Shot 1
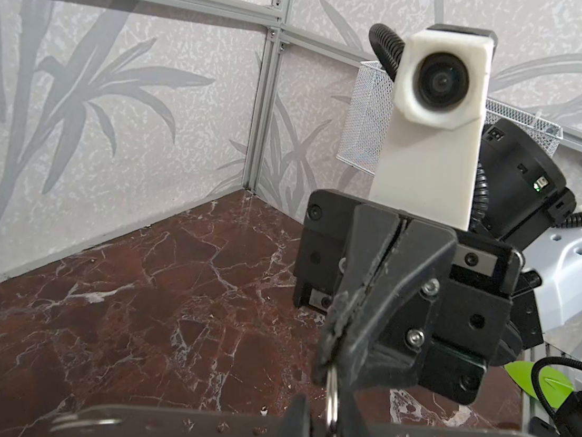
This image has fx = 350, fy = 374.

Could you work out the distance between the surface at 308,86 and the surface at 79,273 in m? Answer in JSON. {"result_m": 0.571}
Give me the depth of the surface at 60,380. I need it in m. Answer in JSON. {"result_m": 0.446}
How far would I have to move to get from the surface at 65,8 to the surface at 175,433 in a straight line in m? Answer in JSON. {"result_m": 0.567}
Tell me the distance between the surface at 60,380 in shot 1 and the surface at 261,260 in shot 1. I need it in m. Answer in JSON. {"result_m": 0.350}
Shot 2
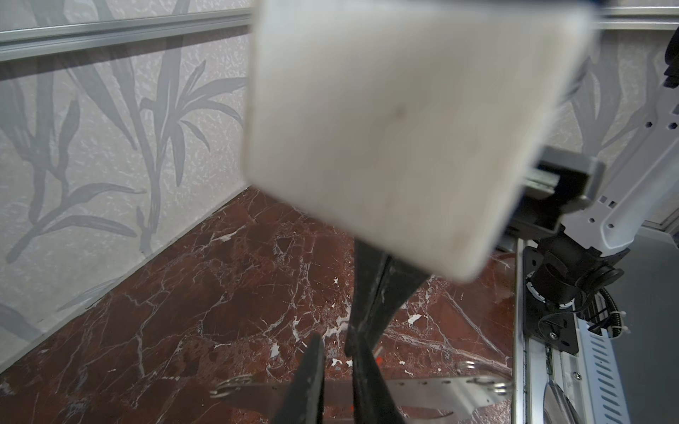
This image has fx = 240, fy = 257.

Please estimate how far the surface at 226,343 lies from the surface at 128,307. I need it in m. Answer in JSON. {"result_m": 0.225}
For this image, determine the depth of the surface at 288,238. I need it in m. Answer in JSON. {"result_m": 0.571}
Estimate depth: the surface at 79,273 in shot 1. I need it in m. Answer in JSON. {"result_m": 0.583}
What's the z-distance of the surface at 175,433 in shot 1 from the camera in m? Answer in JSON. {"result_m": 0.104}
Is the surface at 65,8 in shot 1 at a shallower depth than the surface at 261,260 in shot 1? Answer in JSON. {"result": true}
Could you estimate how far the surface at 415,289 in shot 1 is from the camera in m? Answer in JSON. {"result_m": 0.125}
